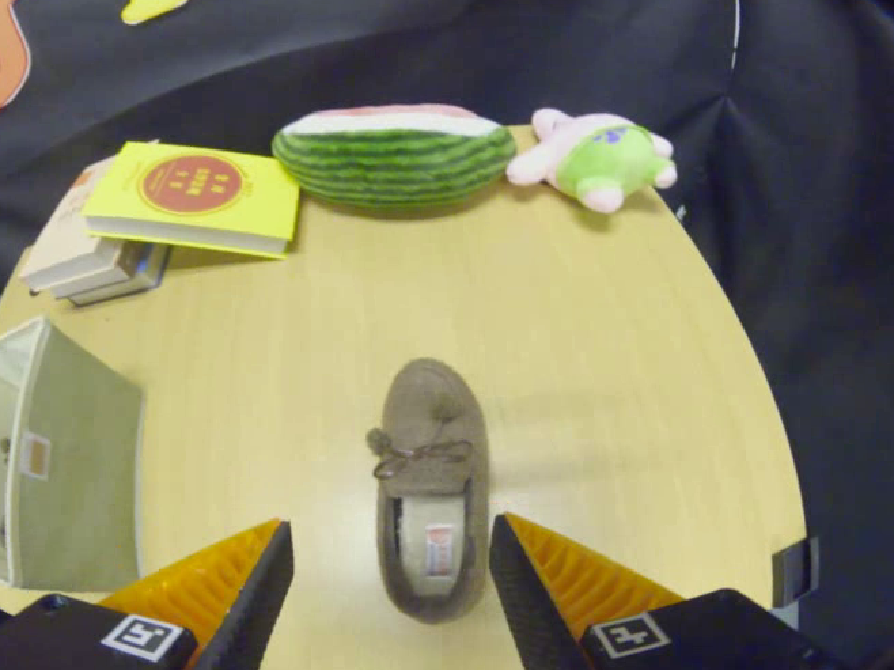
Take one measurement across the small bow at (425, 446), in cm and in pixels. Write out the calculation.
Physical size ≈ 6.7 cm
Opposite edges: (376, 454), (468, 440)
Size in the image = √((468 - 376)² + (454 - 440)²) = 93 px
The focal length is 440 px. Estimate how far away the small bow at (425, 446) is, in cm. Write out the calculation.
Depth = focal length × physical size / size in the image = 440 × 6.7 / 93 = 31.7 cm
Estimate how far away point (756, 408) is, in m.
0.30
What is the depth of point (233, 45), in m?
0.47
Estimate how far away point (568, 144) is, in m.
0.43
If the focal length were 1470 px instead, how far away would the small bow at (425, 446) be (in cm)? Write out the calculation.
Depth = focal length × physical size / size in the image = 1470 × 6.7 / 93 = 105.9 cm
